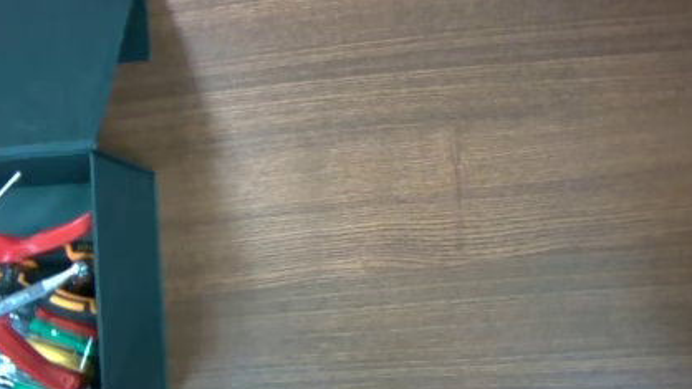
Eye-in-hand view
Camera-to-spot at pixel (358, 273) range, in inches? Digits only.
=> 15.4
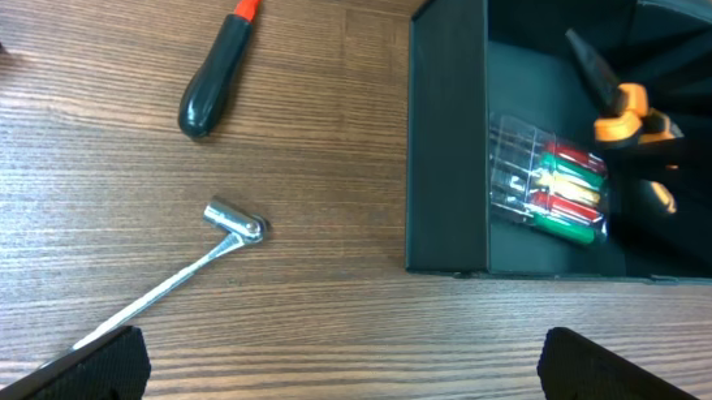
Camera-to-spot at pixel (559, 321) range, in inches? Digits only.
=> 12.3
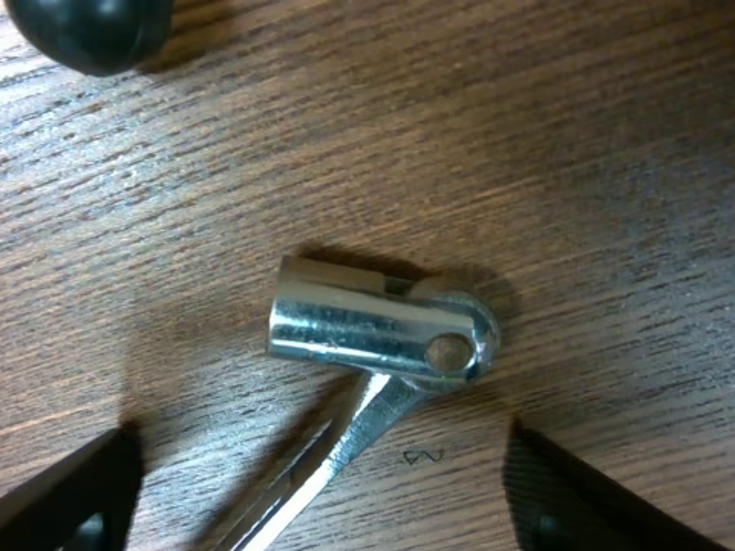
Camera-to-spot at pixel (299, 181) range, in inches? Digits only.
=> 3.2
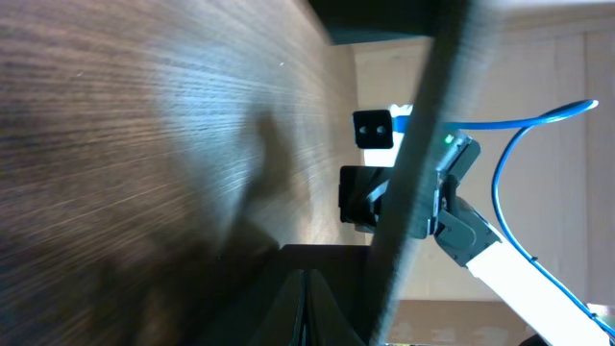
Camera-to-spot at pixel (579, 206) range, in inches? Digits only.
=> 31.1
